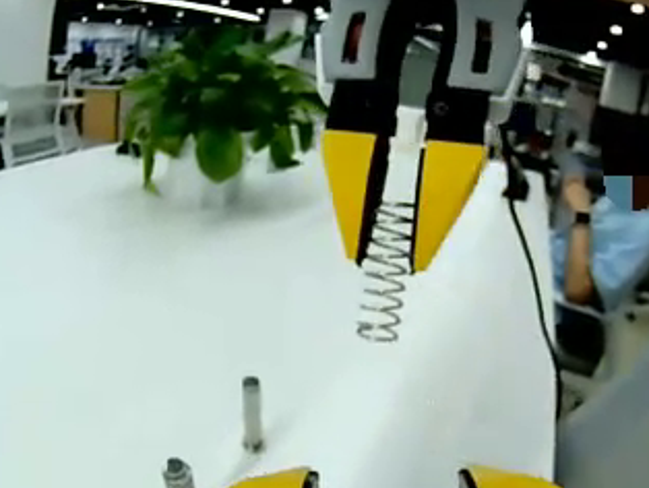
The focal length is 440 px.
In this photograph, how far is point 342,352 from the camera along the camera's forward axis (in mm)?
398

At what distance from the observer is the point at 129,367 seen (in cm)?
34.2

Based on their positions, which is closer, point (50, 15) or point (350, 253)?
point (350, 253)

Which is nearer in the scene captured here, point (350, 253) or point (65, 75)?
point (350, 253)

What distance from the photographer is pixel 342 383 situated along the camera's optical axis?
357 mm

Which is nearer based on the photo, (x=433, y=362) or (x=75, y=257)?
(x=433, y=362)

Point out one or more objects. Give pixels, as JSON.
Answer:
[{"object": "spring", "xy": [385, 292]}]

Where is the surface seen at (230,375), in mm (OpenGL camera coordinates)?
(-81, -109, -352)

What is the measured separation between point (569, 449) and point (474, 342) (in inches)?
6.45

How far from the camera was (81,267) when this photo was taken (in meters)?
0.489

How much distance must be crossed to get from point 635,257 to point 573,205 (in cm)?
26.6

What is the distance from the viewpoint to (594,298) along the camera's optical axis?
0.894 m

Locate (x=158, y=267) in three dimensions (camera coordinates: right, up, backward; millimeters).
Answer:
(-206, -27, -514)

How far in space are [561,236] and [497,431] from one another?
0.938 metres

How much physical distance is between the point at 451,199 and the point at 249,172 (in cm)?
88.4

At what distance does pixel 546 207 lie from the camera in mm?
1067

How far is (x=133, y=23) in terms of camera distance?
18.449ft

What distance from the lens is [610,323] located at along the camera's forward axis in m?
0.945
